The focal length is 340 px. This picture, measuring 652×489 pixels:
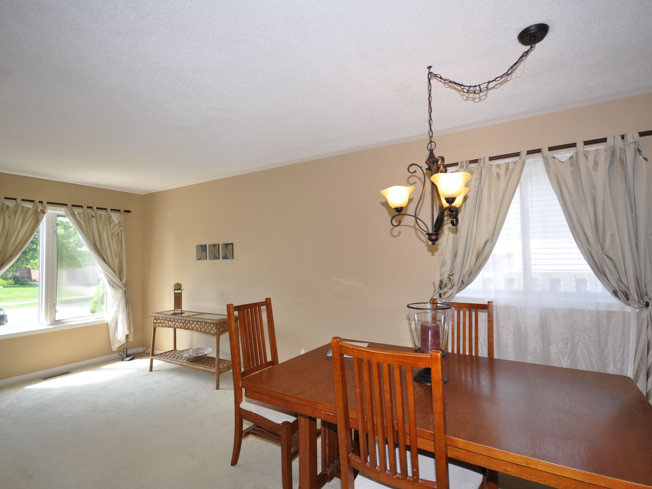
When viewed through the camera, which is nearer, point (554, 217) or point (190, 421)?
point (554, 217)

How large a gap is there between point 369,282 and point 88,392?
338 centimetres

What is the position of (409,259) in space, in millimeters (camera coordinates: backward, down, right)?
(-3244, 147, 814)

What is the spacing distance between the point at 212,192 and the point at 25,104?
2428 millimetres

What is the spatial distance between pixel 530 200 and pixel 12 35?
3.48 metres

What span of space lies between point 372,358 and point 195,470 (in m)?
1.96

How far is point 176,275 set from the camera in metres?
5.33

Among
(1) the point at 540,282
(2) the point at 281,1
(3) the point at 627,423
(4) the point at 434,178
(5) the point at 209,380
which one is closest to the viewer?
(3) the point at 627,423

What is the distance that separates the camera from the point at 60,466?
2.52m

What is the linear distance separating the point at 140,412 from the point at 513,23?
422cm

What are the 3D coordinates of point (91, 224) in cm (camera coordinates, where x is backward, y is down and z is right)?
(-511, -29, -342)

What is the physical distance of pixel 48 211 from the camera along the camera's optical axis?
4.76m

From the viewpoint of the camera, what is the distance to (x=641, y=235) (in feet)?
7.46

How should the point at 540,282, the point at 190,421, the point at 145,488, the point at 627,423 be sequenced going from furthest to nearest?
the point at 190,421 > the point at 540,282 > the point at 145,488 > the point at 627,423

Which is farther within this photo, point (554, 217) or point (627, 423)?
point (554, 217)

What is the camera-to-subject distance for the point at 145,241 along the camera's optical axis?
577cm

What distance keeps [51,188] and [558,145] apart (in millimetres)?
5950

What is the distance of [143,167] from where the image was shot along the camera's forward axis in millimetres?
4257

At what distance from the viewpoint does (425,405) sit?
1.45 metres

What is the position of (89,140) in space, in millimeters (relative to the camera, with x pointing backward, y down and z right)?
(-3342, -989, -2252)

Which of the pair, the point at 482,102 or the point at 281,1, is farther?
the point at 482,102

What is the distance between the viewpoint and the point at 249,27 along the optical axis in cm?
174

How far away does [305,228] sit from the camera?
3980 mm
